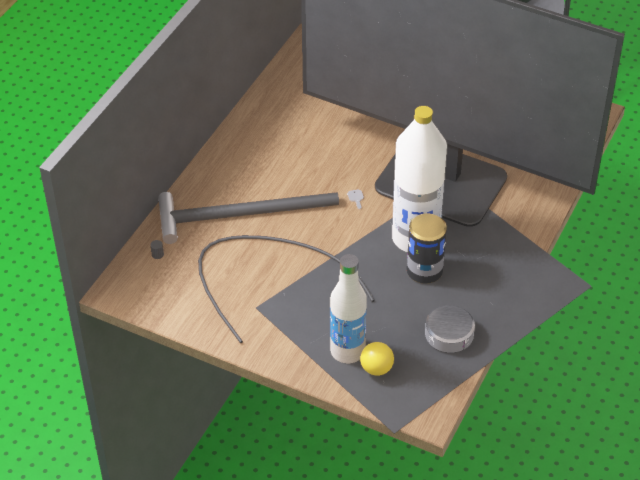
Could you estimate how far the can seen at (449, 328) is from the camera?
approximately 2.56 meters

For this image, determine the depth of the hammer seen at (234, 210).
approximately 2.78 meters

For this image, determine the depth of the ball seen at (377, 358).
approximately 2.50 meters

